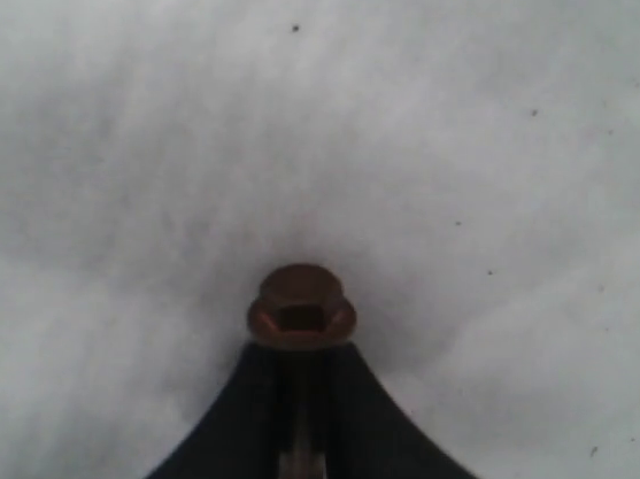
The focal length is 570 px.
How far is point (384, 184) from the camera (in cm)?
11.3
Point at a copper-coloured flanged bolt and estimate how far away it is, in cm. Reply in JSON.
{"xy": [300, 310], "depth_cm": 10.6}
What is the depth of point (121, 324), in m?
0.11
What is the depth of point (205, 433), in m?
0.08
